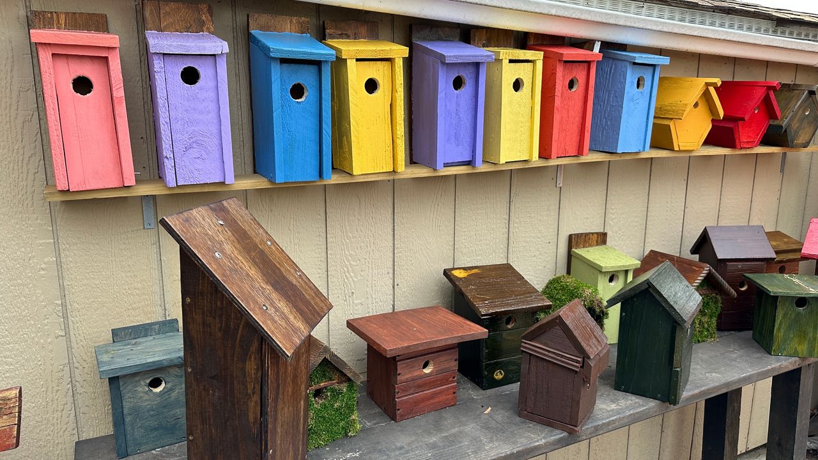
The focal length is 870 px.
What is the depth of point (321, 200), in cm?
180.1
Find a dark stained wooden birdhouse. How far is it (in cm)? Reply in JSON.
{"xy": [655, 335], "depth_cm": 180.9}
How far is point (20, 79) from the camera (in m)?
1.50
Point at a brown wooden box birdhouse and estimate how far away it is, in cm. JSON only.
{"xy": [414, 358], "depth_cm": 170.4}
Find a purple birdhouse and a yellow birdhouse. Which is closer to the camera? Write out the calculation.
Purple birdhouse: pixel (190, 107), depth ≈ 148.5 cm
Yellow birdhouse: pixel (368, 105), depth ≈ 163.6 cm
Comparison: 148.5 < 163.6
Answer: purple birdhouse
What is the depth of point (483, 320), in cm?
181.0
